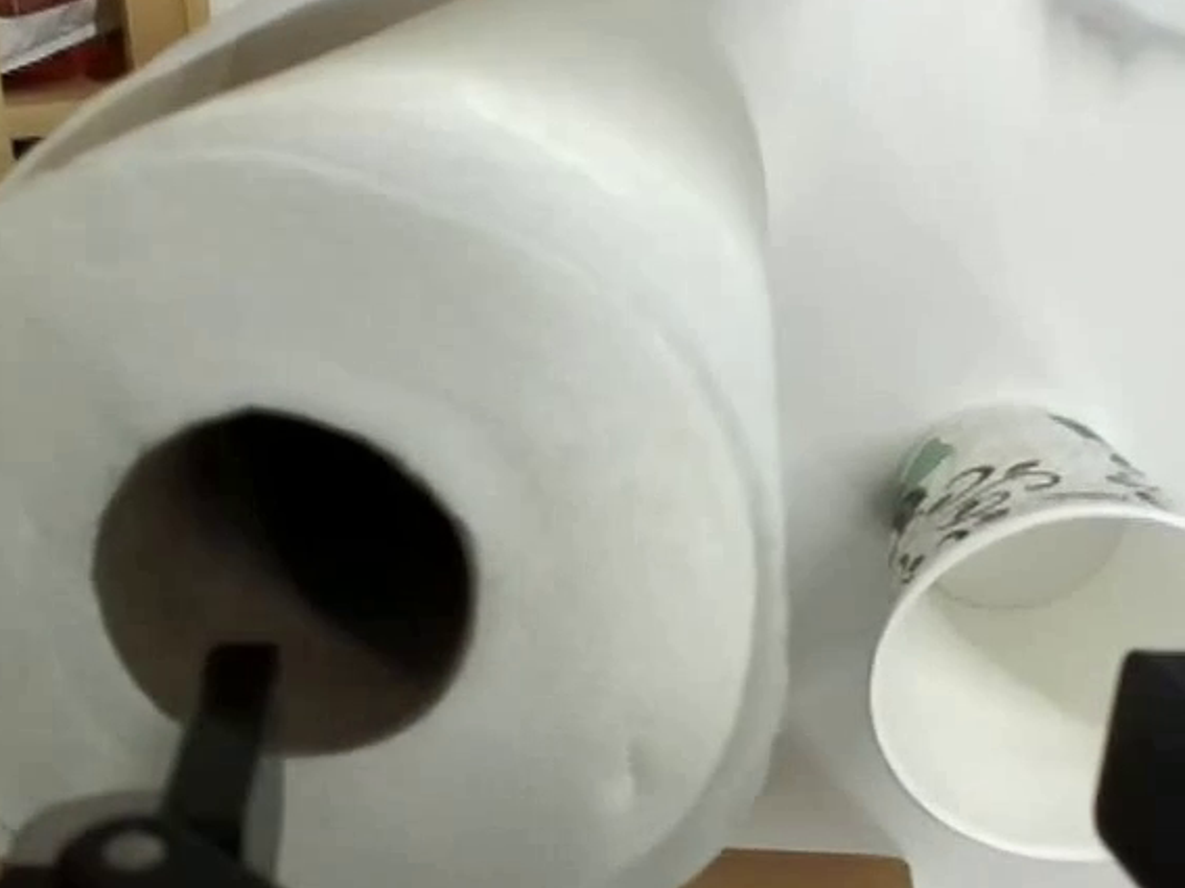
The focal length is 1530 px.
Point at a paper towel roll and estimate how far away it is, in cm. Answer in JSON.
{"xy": [316, 385], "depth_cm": 15.0}
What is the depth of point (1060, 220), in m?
0.398
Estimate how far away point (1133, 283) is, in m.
0.401
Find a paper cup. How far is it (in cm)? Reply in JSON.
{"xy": [1060, 573], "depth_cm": 42.6}
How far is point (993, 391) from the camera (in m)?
0.419
